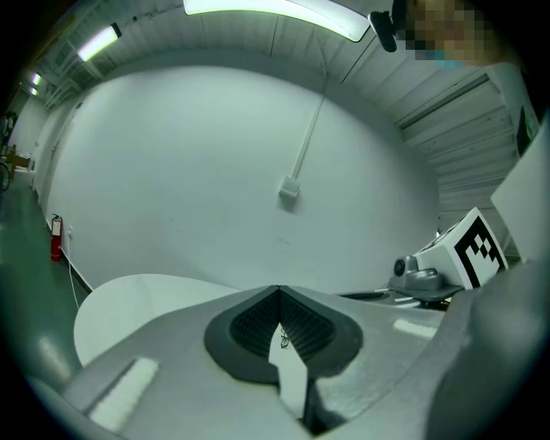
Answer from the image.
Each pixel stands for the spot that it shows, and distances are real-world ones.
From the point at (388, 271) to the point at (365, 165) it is 0.812 m.
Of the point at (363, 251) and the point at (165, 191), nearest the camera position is the point at (165, 191).
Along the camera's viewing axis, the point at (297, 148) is 0.660 m out.
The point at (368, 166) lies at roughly 0.747 m from the camera.
